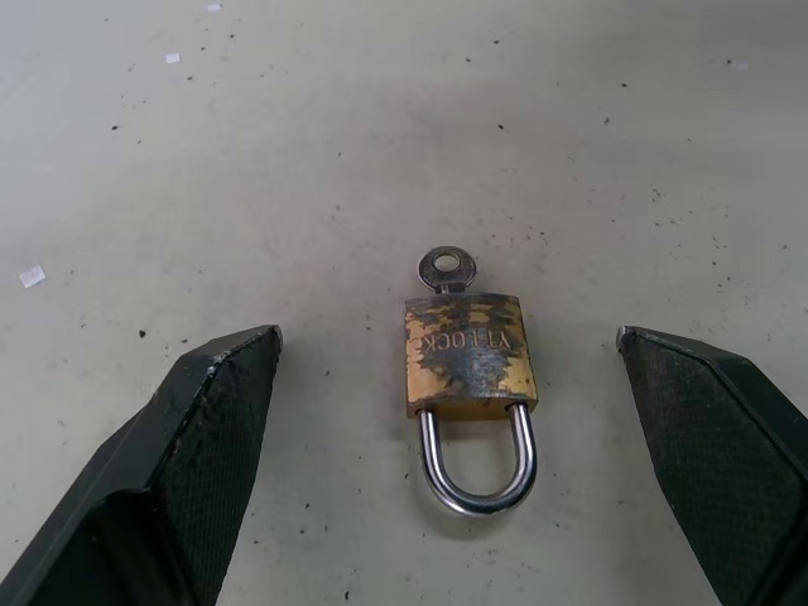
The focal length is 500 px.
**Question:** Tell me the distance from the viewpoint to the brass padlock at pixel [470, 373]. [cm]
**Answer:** Roughly 9.0cm

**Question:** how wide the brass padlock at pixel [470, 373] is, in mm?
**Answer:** Roughly 23mm

